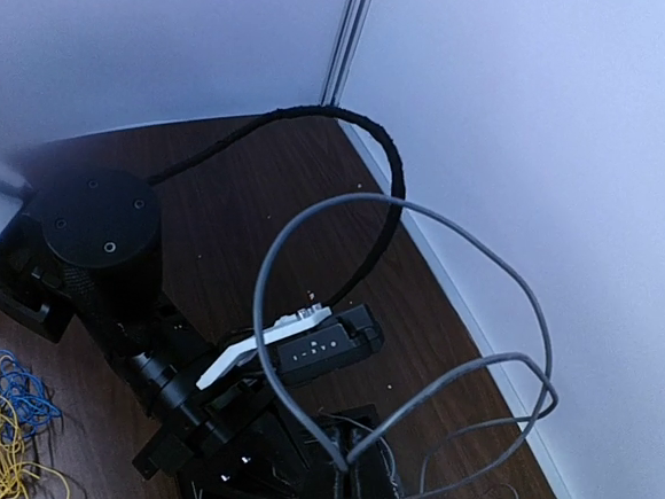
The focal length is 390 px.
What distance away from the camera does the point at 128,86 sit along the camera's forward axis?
0.54 metres

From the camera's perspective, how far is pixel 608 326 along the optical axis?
0.32 meters

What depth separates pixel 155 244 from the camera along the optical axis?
0.16 metres

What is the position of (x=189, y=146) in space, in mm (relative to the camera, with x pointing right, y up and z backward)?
(-221, 158, -560)

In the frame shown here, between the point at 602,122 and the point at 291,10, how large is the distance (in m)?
0.51

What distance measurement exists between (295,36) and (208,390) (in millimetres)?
613

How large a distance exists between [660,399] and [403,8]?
0.61 meters

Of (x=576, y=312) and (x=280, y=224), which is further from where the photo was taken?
(x=280, y=224)

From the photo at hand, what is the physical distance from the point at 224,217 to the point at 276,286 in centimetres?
12.1

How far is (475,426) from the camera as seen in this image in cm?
39.7

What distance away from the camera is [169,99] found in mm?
598

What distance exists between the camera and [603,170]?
305 mm

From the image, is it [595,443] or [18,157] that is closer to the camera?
[595,443]

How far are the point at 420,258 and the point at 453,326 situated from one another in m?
0.11

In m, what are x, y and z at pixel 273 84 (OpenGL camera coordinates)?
(-0.110, 0.305, -0.672)

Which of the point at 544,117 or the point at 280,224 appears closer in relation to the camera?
the point at 544,117

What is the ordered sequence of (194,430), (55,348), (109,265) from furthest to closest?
(55,348), (194,430), (109,265)

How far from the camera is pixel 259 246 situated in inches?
18.98

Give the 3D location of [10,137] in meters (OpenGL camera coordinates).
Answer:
(-0.557, 0.189, -0.492)

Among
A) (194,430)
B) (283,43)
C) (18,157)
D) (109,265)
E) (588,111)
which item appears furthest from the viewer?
(283,43)

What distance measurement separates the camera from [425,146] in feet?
1.75

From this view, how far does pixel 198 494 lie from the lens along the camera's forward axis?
26.3 centimetres

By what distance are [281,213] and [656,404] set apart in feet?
1.66
